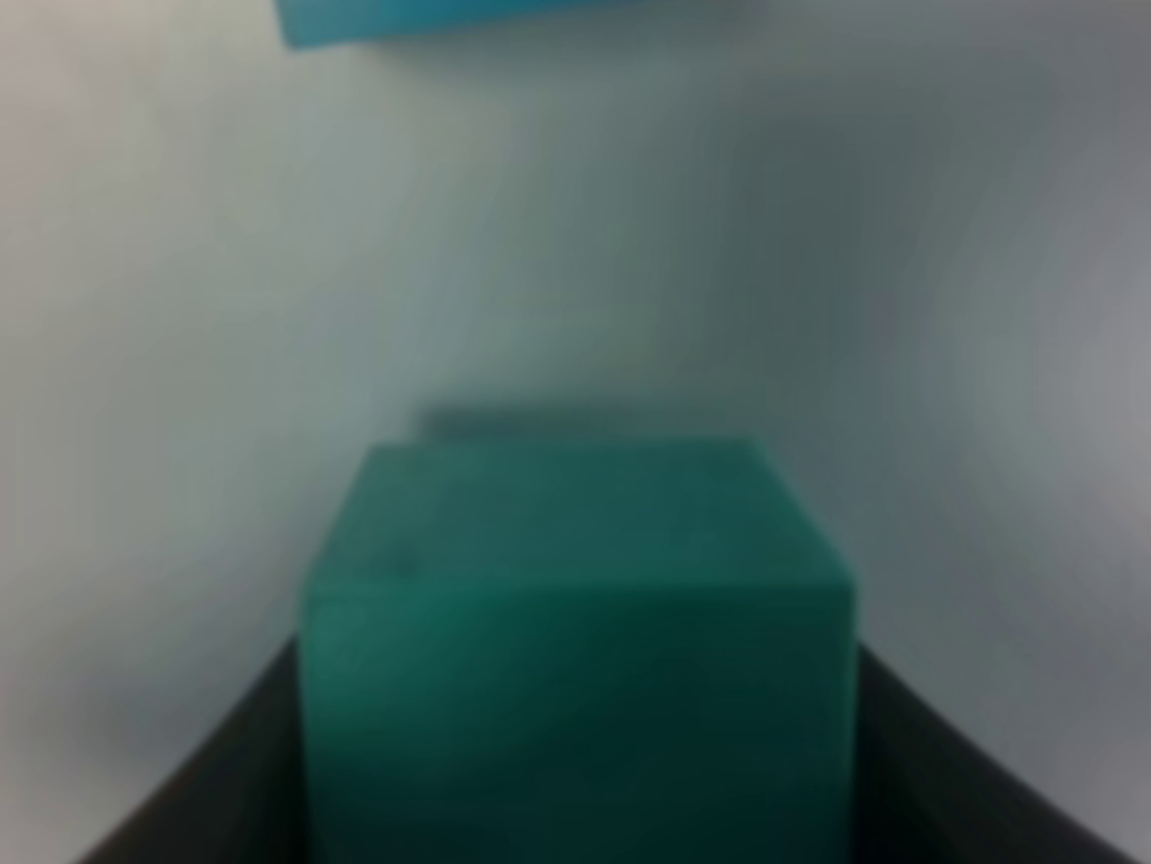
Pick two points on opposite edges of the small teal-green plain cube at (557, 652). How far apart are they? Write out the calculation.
True size ≈ 4.3 cm
Opposite edges: (299, 652), (855, 652)
Size in the image = 855 - 299 = 556 px
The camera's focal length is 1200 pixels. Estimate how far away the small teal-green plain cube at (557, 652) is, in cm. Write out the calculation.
Depth = focal length * true size / size in the image = 1200 * 4.3 / 556 = 9.3 cm
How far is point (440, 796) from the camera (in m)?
0.095
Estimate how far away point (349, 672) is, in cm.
9.3
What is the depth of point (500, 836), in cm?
9.5
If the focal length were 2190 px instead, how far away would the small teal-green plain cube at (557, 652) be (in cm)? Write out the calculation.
Depth = focal length * true size / size in the image = 2190 * 4.3 / 556 = 16.9 cm
